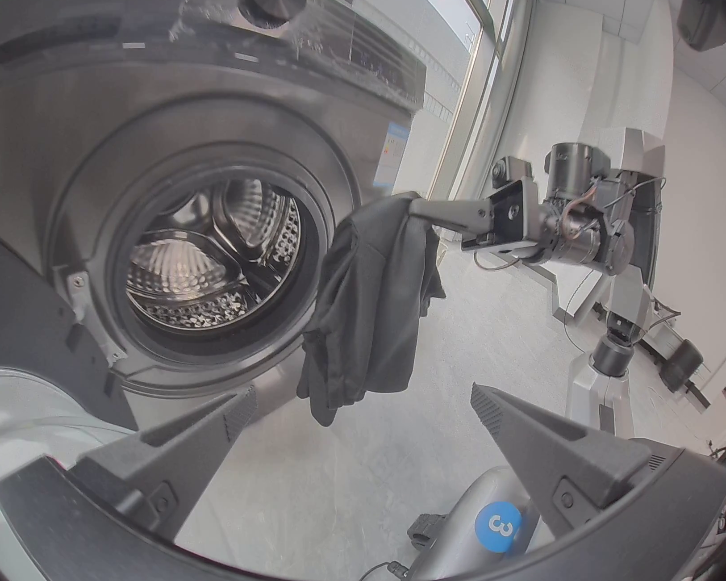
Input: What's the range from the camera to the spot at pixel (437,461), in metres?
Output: 0.587 m.
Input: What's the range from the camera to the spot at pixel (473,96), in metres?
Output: 1.400 m.
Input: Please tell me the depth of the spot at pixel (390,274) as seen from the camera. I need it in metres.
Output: 0.193 m.
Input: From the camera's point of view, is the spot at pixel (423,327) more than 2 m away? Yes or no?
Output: No.
